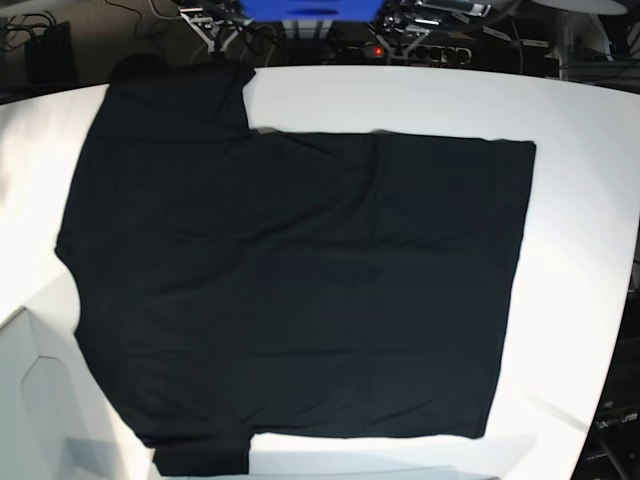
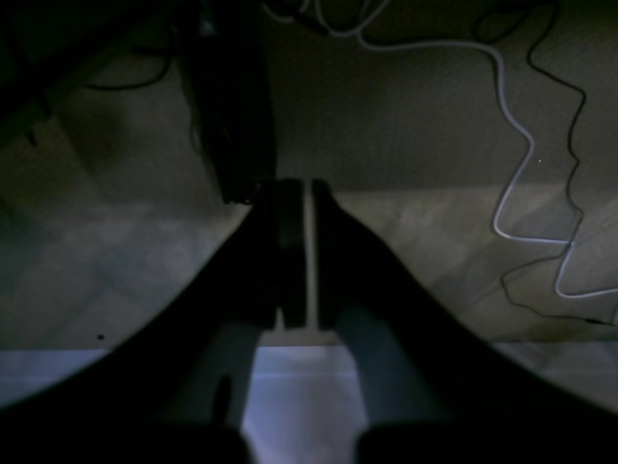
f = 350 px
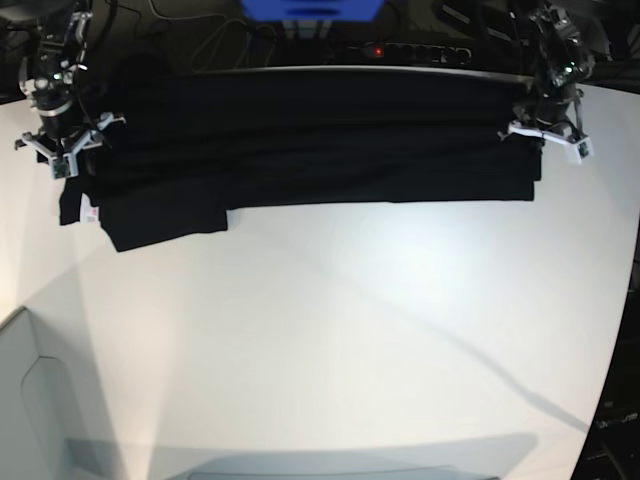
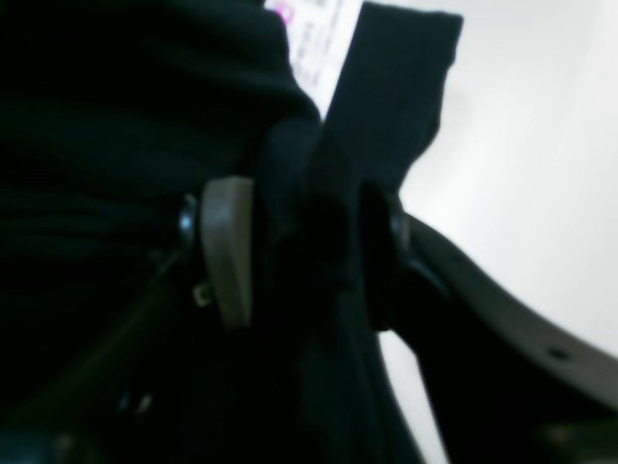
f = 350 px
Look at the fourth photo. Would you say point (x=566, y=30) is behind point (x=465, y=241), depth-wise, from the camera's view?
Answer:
yes
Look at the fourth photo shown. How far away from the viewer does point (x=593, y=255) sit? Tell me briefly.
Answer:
The camera is separated from point (x=593, y=255) by 17.6 centimetres.
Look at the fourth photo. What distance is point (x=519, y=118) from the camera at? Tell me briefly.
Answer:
The camera sees point (x=519, y=118) at a depth of 16.9 centimetres.
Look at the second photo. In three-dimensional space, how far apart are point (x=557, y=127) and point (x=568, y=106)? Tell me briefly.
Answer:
The Euclidean distance from point (x=557, y=127) to point (x=568, y=106) measures 3.5 centimetres.
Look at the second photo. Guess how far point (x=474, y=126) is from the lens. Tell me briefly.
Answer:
The estimated depth of point (x=474, y=126) from the camera is 56.1 centimetres.
